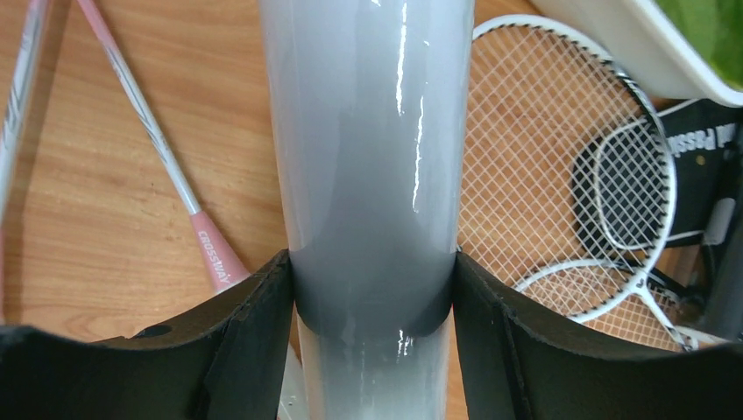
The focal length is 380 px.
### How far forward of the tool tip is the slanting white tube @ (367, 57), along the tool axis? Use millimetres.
It's 5 millimeters.

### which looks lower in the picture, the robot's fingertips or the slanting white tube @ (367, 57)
The robot's fingertips are lower in the picture.

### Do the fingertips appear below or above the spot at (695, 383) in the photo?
In the photo, the fingertips are above the spot at (695, 383).

